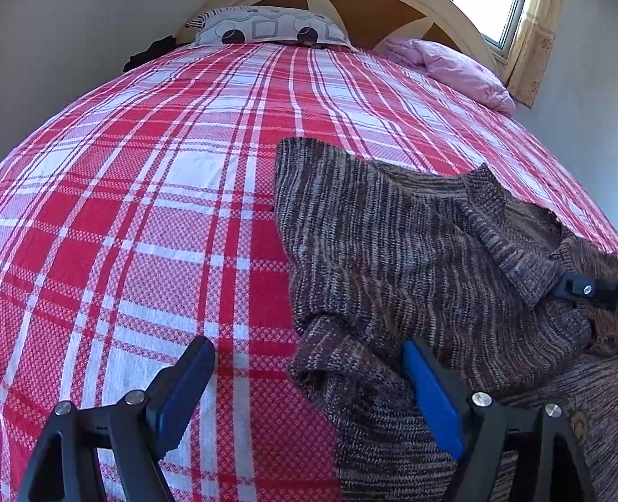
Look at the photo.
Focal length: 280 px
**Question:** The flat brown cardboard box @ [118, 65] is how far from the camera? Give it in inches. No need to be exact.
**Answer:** I don't see any flat brown cardboard box in this image.

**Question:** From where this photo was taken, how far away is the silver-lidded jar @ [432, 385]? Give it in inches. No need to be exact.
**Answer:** I can't answer that: there isn't a silver-lidded jar in the photo.

**Question:** Tell me the distance between the camera and the red plaid bedspread @ [122, 225]. Give it in inches. No need to be exact.
**Answer:** Somewhere near 5 in.

